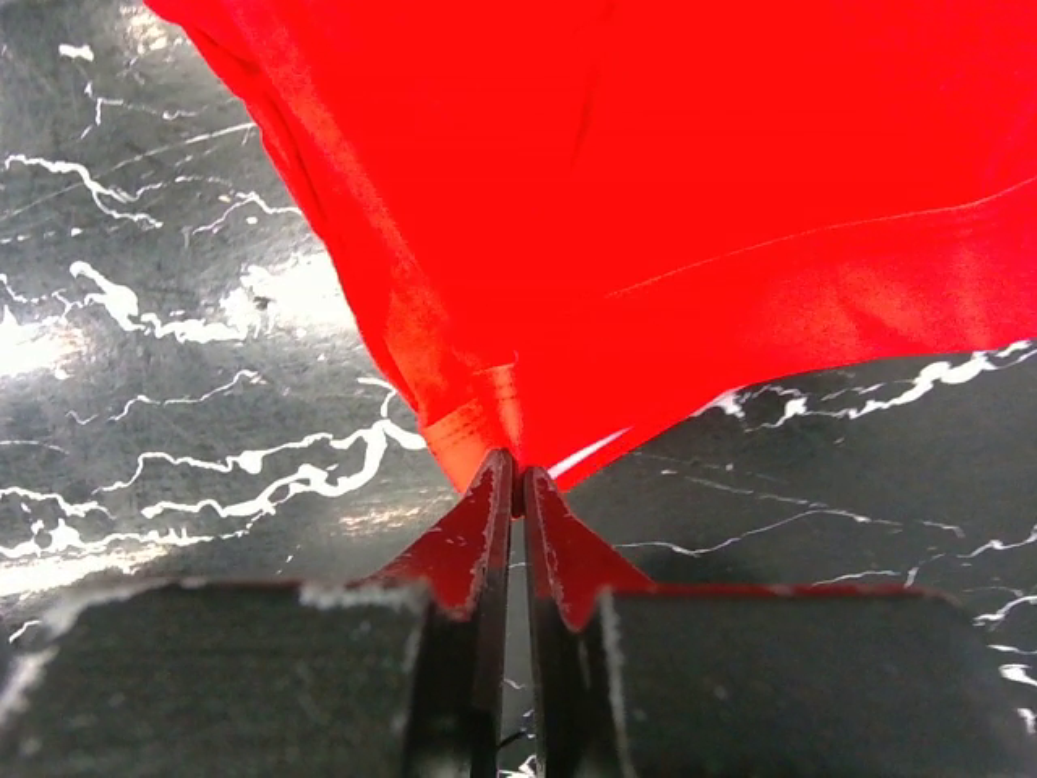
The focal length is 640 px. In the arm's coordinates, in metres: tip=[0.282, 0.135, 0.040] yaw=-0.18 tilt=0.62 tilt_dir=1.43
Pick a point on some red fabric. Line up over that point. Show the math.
Red fabric: pixel (600, 214)
Spot straight below the gripper: (517, 478)
Offset right in the image: about 0.020 m
Offset up in the image: about 0.059 m
Image right, in the arm's axes = (cos(yaw), sin(yaw)) = (cos(-0.18), sin(-0.18)) = (0.984, -0.179)
Image up, in the arm's axes = (-sin(yaw), cos(yaw)) = (0.179, 0.984)
Move = offset right * image right + offset up * image up = 0.020 * (0.984, -0.179) + 0.059 * (0.179, 0.984) = (0.030, 0.054) m
New position = tip + move = (0.282, 0.135) + (0.030, 0.054) = (0.312, 0.189) m
Length of the move = sqrt(0.030^2 + 0.054^2) = 0.062 m
Lined up before moving (within 0.02 m)? 0.062 >= 0.02, so no
